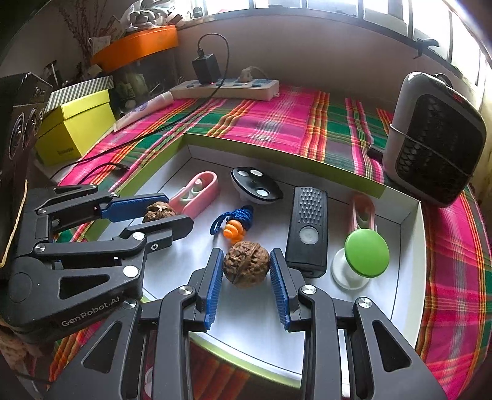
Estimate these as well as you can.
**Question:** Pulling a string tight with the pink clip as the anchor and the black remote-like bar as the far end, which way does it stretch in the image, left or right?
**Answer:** right

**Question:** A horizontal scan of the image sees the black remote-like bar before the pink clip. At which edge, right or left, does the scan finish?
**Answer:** left

